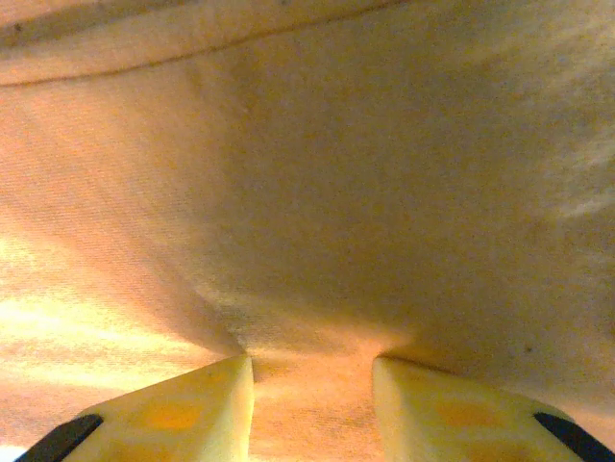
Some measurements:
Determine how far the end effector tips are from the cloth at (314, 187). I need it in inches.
2.0 in
